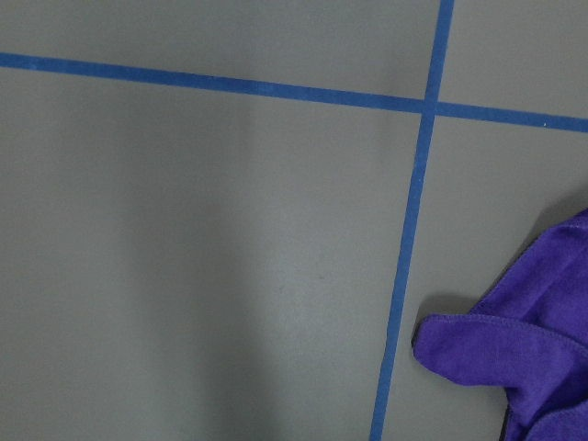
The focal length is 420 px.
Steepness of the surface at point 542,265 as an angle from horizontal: 27 deg
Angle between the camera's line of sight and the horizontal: 79 deg
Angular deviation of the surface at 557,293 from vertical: 85 deg
